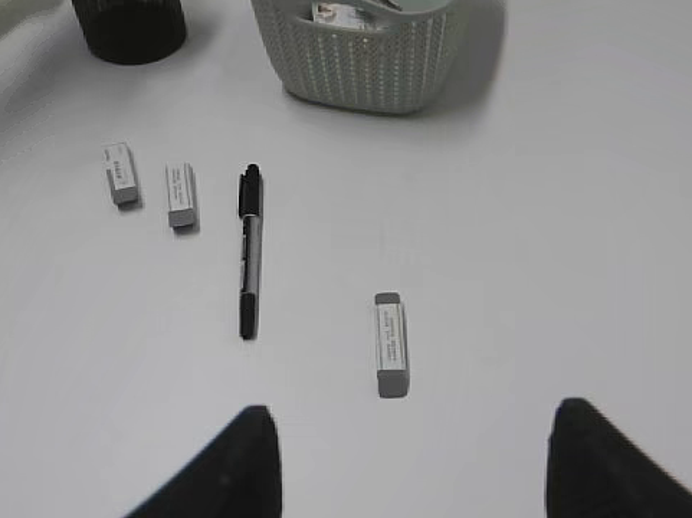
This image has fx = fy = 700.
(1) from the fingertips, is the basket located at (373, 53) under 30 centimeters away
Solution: No.
